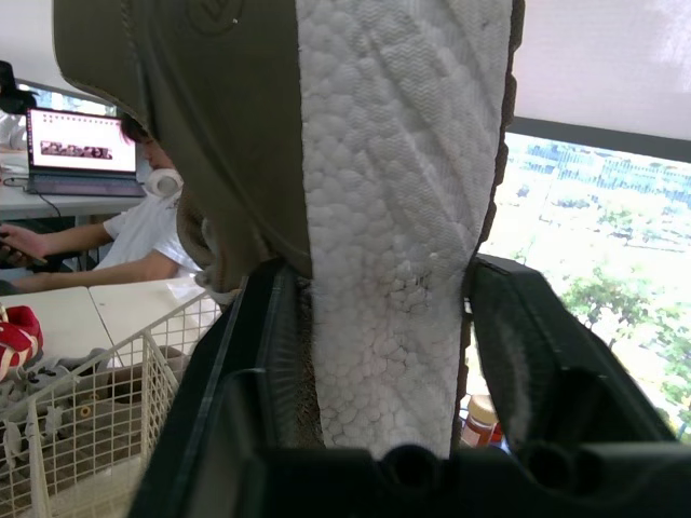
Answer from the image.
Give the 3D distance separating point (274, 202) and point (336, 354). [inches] 1.4 in.
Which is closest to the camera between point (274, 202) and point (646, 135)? Point (274, 202).
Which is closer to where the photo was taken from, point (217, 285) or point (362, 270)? Point (362, 270).
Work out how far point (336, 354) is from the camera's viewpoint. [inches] 3.6 in.
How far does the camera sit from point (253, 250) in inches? 3.7 in.
